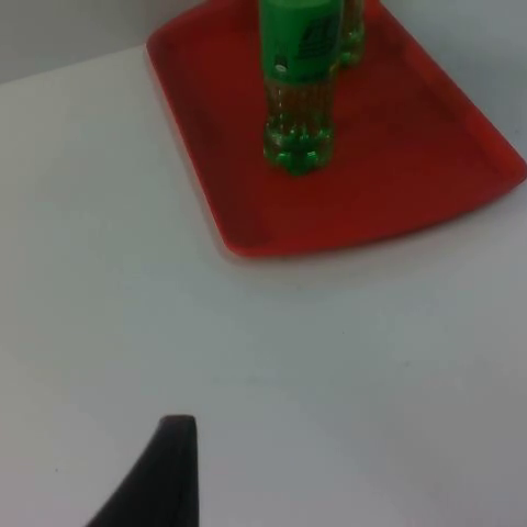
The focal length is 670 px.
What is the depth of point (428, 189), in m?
0.559
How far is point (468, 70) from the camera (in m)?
0.663
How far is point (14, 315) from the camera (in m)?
0.518
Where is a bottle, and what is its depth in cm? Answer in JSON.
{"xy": [300, 30], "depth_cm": 47.4}
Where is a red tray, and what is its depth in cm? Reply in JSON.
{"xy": [419, 159], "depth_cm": 58.2}
